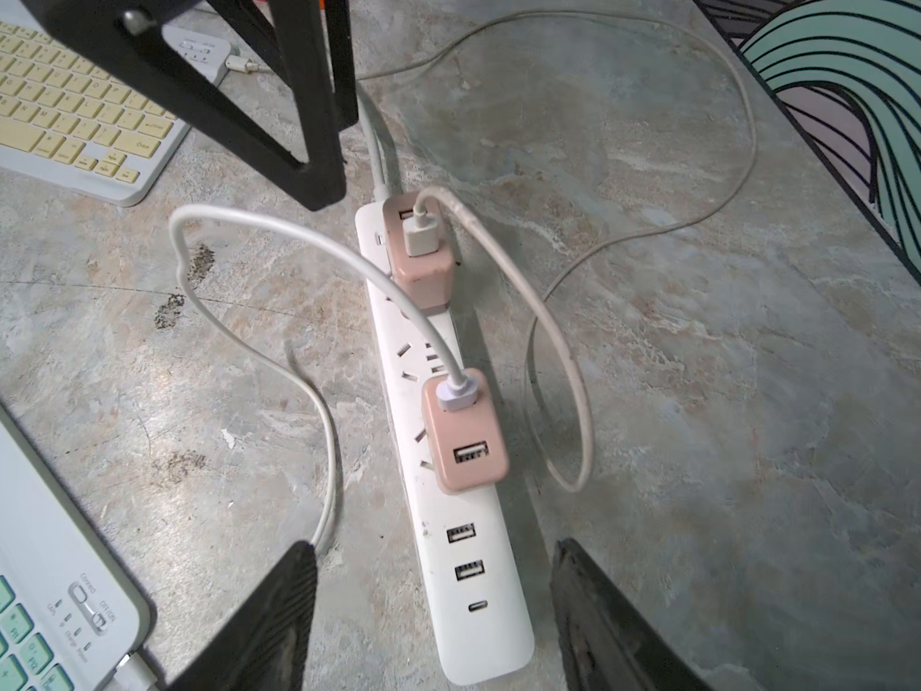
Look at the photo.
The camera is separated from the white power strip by 17 cm.
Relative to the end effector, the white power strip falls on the right.
